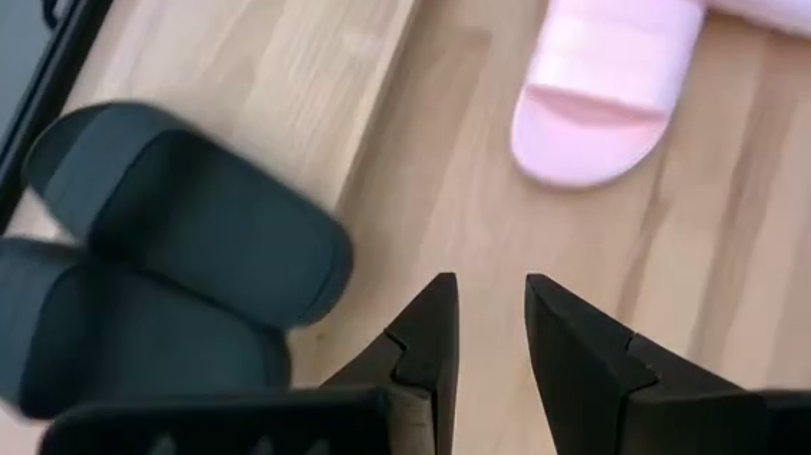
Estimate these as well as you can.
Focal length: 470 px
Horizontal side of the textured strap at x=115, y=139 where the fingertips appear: right
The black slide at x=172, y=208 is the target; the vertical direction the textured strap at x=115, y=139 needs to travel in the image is down.
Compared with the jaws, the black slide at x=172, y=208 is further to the left in the image.
